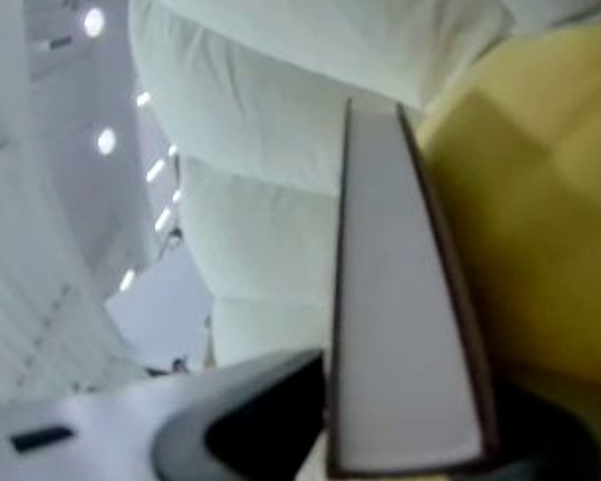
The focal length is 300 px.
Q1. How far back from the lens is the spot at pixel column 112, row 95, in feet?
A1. Approximately 16.9 feet.

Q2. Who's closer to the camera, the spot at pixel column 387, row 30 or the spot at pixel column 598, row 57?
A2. Pretty sure it's the spot at pixel column 598, row 57.

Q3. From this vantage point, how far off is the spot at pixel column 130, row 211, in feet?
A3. It's roughly 19.4 feet from the lens.

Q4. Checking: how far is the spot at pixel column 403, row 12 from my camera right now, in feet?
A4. 0.4 feet or so.

